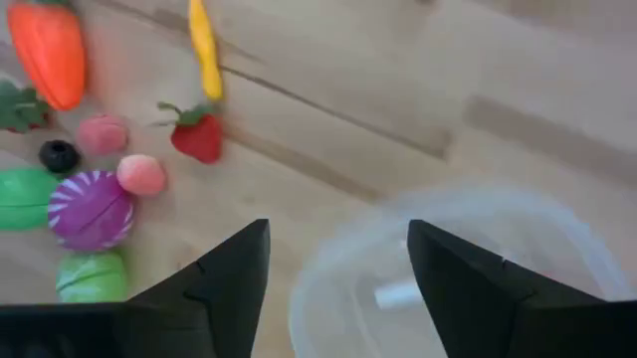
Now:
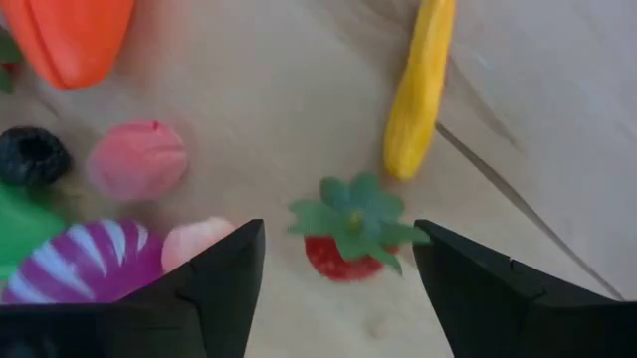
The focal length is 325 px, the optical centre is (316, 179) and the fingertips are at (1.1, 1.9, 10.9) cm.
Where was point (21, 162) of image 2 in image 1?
[52, 153]
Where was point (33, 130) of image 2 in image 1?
[56, 141]
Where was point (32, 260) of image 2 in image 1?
[51, 198]
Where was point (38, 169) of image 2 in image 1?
[61, 156]
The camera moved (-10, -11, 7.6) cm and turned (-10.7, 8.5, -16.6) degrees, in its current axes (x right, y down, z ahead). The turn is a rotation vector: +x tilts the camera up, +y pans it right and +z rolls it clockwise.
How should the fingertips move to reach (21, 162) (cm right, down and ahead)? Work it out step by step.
Same point in image 1: (52, 153)
Lens distortion: small
Without the rotation = (52, 153) rotated by (10.7, -8.5, 16.6) degrees = (-27, -18)
Parallax in y = -18 - 162 = -180 px
Pixels from centre = -18 - 179 = -197 px
Depth = (focal length * move down - pixels from centre * move ahead) / parallax = (325 * (-11) - (-197) * 7.6) / (-180) = (-3575 - (-1497.2)) / (-180) = -2077.8 / (-180) = 11.5 cm
Right of the camera: about -10.6 cm
Down from the camera: about -0.6 cm
Offset = (right, down, depth) - fingertips = (-10.6, -0.6, 11.5) - (1.1, 1.9, 10.9) = (-11.7, -2.5, 0.6) cm
Is that point where the fingertips would close? no
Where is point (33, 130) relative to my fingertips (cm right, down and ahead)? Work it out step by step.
Same point in image 1: (56, 141)
Lens distortion: small
Without the rotation = (56, 141) rotated by (10.7, -8.5, 16.6) degrees = (-19, -32)
Parallax in y = -32 - 130 = -162 px
Pixels from centre = -32 - 179 = -211 px
Depth = (focal length * move down - pixels from centre * move ahead) / parallax = (325 * (-11) - (-211) * 7.6) / (-162) = (-3575 - (-1603.6)) / (-162) = -1971.4 / (-162) = 12.2 cm
Right of the camera: about -10.8 cm
Down from the camera: about -1.9 cm
Offset = (right, down, depth) - fingertips = (-10.8, -1.9, 12.2) - (1.1, 1.9, 10.9) = (-11.9, -3.8, 1.3) cm
Is that point where the fingertips would close? no
